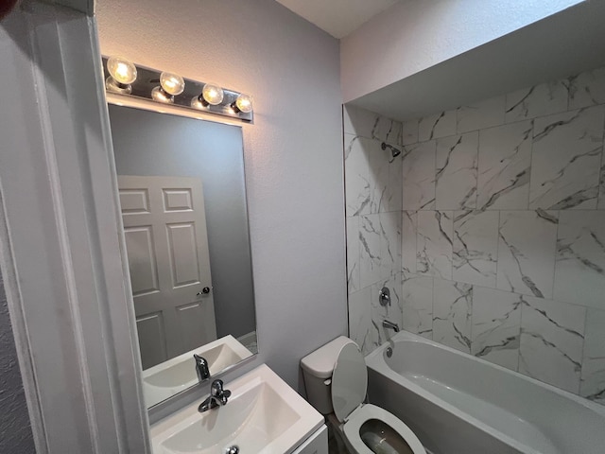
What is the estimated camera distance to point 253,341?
121 cm

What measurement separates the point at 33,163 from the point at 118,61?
74 cm

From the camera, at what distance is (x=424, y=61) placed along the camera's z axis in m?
1.14

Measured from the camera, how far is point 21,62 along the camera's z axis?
0.27 metres

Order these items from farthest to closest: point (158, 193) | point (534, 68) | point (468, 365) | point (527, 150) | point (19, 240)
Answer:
point (468, 365)
point (527, 150)
point (534, 68)
point (158, 193)
point (19, 240)

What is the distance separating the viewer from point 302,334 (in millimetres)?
1418

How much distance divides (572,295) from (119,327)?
2.15 metres

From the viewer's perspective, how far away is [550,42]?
1008 mm

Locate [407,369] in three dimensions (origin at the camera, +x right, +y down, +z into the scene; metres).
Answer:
(0.91, 1.23, 2.05)

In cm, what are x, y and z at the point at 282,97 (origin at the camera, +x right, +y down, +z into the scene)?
(-11, -67, 124)

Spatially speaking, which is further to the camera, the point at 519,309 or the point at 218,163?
the point at 519,309

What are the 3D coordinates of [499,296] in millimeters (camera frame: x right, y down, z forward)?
(1374, 484, 1649)

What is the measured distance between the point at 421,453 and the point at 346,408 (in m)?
0.41

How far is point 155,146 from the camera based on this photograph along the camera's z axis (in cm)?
92

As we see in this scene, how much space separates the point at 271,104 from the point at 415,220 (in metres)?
1.50

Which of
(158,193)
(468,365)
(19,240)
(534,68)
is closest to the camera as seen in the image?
(19,240)

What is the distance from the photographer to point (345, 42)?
57.1 inches

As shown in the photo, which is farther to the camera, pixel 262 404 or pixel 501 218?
pixel 501 218

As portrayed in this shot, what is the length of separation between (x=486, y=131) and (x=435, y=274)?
1106 mm

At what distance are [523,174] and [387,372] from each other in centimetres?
159

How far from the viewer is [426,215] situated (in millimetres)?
1947

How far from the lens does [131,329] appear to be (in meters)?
0.38

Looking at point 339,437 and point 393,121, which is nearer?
point 339,437
